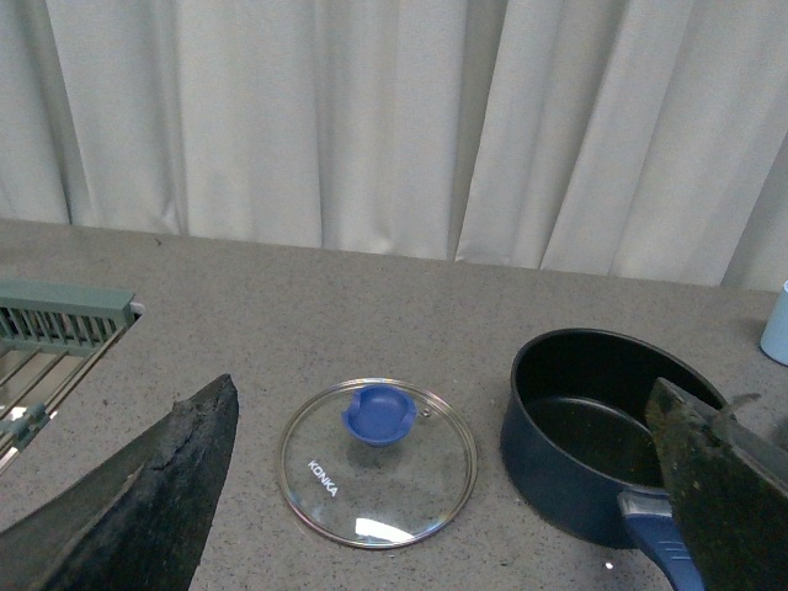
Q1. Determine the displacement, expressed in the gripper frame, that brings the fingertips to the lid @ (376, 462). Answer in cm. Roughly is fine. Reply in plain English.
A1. Travel 2 cm to the left, 26 cm down and 21 cm forward.

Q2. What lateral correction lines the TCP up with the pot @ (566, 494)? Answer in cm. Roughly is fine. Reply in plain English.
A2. Roughly 11 cm to the right.

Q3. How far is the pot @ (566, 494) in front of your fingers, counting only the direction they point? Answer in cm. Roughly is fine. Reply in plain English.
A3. 16 cm along the approach axis.

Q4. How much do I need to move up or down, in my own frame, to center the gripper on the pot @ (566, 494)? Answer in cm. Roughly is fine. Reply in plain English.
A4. Looks like 23 cm down.

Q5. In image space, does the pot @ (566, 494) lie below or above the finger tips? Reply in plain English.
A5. In the image, the pot @ (566, 494) is below the finger tips.

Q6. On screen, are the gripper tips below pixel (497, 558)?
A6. No.

